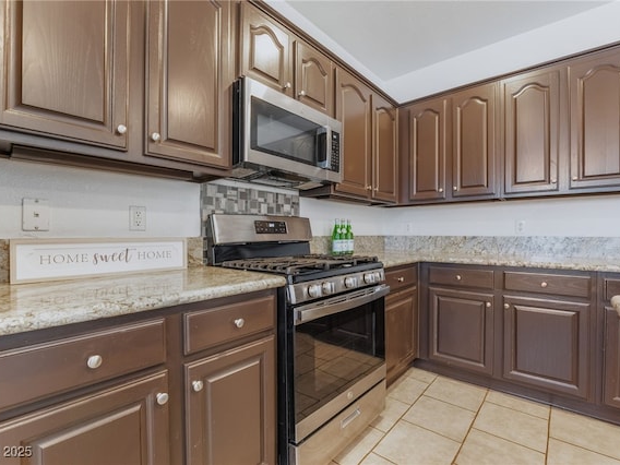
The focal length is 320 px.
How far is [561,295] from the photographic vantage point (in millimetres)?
1894

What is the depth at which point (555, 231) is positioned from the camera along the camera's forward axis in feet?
7.86

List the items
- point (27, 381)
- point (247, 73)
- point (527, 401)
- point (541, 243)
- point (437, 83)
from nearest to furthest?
1. point (27, 381)
2. point (247, 73)
3. point (527, 401)
4. point (541, 243)
5. point (437, 83)

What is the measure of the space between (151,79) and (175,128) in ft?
0.63

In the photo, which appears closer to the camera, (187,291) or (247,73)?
(187,291)

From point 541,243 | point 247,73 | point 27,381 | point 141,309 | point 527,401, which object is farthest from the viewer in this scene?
point 541,243

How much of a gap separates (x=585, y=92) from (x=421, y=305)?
1.83m

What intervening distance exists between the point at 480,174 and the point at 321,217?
1304 mm

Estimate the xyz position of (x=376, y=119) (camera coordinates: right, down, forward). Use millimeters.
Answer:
(531, -905, 2515)

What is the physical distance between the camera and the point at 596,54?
2.01m

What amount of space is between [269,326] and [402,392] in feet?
4.47

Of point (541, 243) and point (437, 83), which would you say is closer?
point (541, 243)

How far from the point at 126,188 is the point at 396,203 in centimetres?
212

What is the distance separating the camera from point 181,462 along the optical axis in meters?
1.02

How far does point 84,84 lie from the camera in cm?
110

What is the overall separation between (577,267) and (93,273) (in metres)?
2.52

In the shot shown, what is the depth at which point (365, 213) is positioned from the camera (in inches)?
119

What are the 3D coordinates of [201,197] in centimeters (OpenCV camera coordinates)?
(-59, -19, 175)

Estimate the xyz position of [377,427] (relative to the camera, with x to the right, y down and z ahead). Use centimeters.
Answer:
(38, 110, 177)

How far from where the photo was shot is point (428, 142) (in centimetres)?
271

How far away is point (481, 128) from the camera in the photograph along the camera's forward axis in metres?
2.45

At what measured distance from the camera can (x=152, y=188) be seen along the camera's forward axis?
1.57 metres

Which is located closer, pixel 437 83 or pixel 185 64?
pixel 185 64
